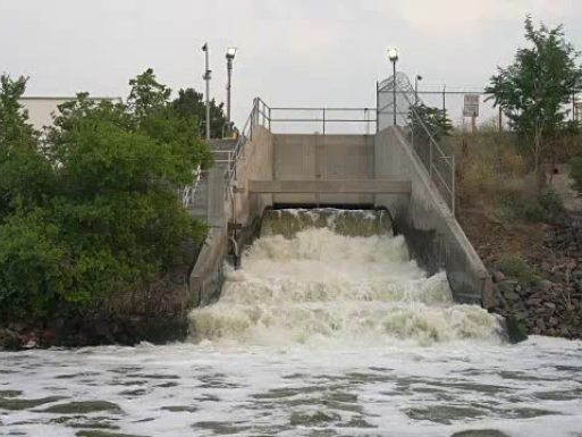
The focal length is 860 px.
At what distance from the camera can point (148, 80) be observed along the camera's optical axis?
20832mm

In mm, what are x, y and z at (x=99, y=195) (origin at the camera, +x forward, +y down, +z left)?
(18239, -483, 4080)

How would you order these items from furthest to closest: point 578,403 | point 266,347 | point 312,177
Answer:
point 312,177
point 266,347
point 578,403

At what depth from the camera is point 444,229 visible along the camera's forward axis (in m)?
21.8

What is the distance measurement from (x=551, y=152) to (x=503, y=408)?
17137 millimetres

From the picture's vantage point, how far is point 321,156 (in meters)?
33.4

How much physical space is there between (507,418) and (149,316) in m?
9.33

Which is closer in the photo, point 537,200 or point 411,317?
point 411,317

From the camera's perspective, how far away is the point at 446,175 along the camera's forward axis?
24.1m

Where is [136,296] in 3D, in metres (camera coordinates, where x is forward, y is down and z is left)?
(18.10, 1.65, 3.26)

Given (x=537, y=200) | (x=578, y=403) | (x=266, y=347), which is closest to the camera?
(x=578, y=403)

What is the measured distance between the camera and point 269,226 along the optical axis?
26008 millimetres

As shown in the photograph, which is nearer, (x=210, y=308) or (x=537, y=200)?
(x=210, y=308)

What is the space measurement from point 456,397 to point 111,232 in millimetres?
9020

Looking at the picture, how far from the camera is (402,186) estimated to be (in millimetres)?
25254

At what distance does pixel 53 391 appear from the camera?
12.4m

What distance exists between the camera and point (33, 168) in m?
18.5

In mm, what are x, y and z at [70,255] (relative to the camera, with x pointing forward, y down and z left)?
(17557, 768, 4512)

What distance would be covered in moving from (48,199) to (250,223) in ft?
27.6

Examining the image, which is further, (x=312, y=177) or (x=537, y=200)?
(x=312, y=177)

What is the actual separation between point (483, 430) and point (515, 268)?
1081 cm

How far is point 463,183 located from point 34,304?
43.1ft

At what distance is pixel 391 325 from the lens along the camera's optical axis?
17.9m
